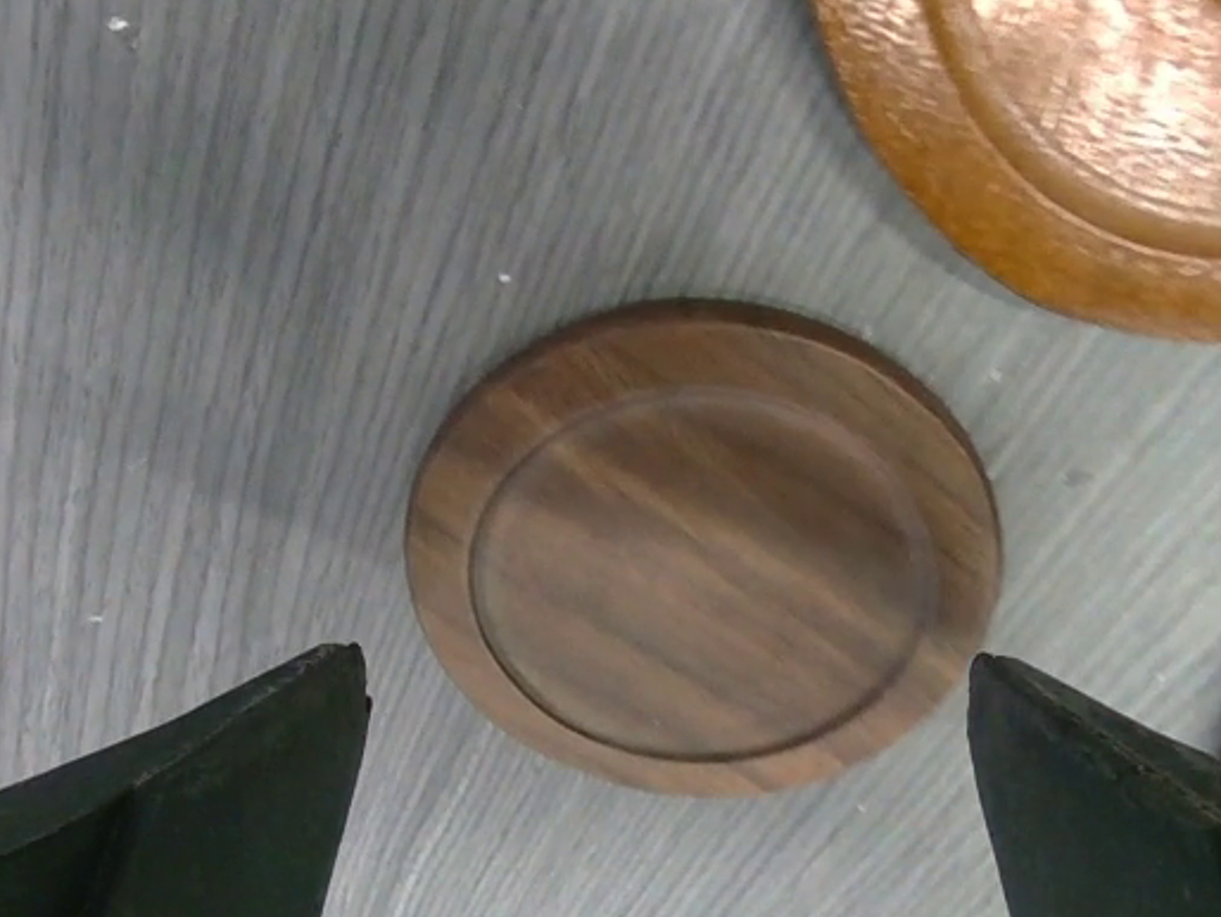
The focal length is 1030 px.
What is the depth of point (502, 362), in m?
0.143
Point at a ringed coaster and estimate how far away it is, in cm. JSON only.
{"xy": [706, 542], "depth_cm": 15.3}
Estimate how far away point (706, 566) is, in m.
0.156
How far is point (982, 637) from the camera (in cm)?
16.1
